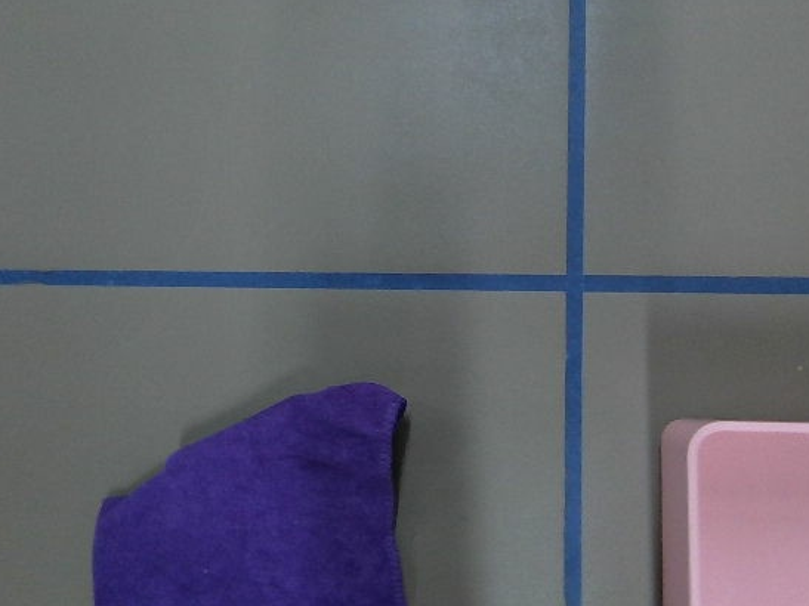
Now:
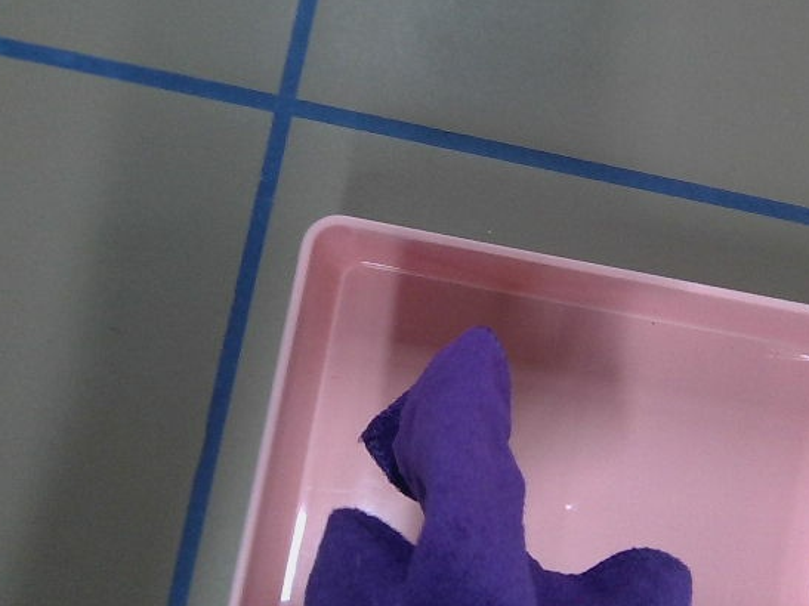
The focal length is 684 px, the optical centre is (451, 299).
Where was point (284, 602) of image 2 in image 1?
out of view
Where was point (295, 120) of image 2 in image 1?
[586, 295]
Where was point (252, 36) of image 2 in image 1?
[532, 225]
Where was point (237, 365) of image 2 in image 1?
[579, 536]
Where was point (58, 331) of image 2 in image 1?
[415, 528]
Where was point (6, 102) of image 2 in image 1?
[334, 330]
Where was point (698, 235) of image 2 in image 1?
out of view
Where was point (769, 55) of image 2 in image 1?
out of view
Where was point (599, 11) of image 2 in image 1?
out of view
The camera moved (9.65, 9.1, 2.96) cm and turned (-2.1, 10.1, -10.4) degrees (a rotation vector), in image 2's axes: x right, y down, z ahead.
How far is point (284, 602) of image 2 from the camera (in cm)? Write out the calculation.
Same point in image 1: out of view, so can't triangulate
Depth by eye ≈ 36.9 cm
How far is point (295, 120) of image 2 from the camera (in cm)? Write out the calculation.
Same point in image 1: (586, 295)
Lens distortion: small
Corrected for the turn = (586, 295) rotated by (2.1, -10.1, 10.4) degrees = (465, 283)
Disparity in x = 465 - 295 = 170 px
Pixels from centre = 465 - 451 = 14 px
Depth = (focal length × move right - pixels from centre × move ahead) / disparity = (684 × 9.65 - 14 × 2.96) / 170 = (6600.6 - 41.44) / 170 = 6559.16 / 170 = 38.6 cm
